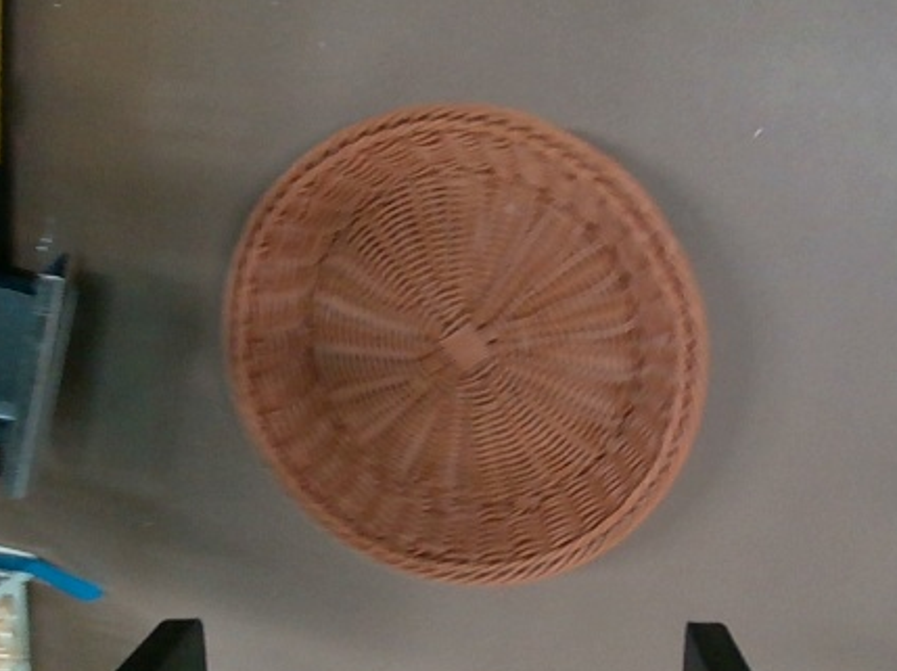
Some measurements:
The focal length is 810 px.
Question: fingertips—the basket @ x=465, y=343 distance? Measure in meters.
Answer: 0.363 m.

